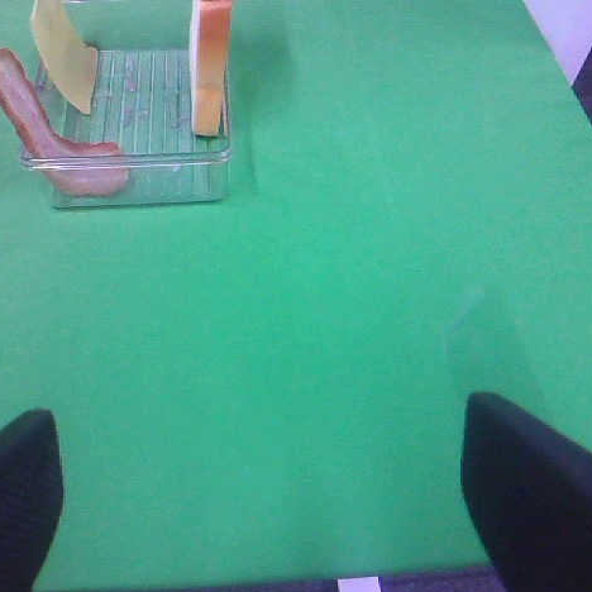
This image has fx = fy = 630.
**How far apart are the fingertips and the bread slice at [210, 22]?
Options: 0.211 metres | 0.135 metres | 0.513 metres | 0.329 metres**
0.329 metres

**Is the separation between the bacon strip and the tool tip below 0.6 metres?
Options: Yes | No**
Yes

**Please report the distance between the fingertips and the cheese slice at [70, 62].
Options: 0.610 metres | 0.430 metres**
0.430 metres

